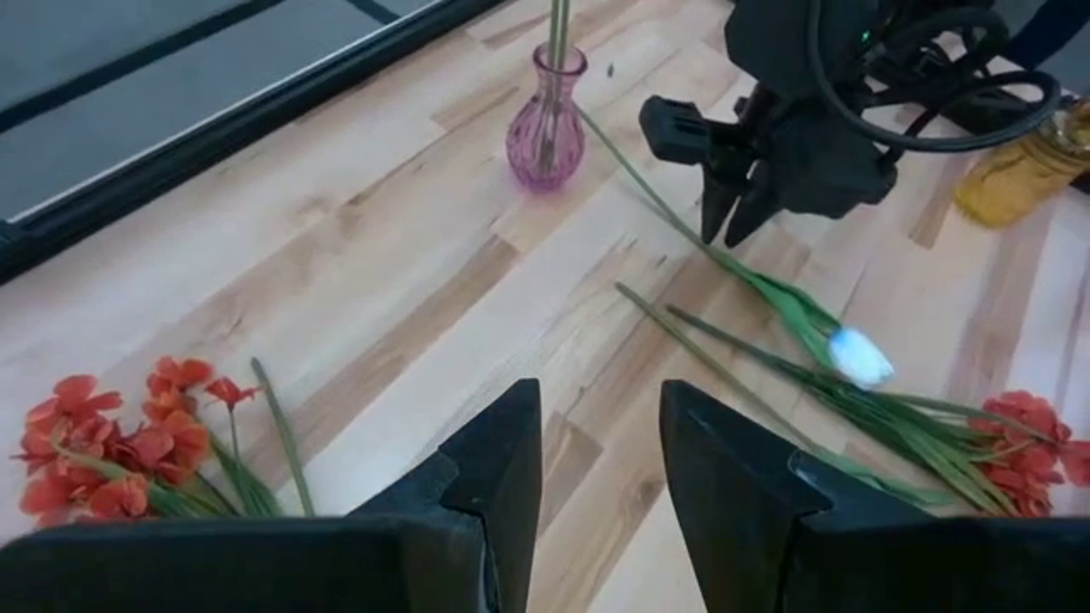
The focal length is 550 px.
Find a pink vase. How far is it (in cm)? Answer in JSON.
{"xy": [547, 138], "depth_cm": 40.9}
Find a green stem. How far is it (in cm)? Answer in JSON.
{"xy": [256, 365], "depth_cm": 34.5}
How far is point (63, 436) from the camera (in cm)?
27.5
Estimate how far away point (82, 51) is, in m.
1.607
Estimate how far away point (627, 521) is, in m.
0.332
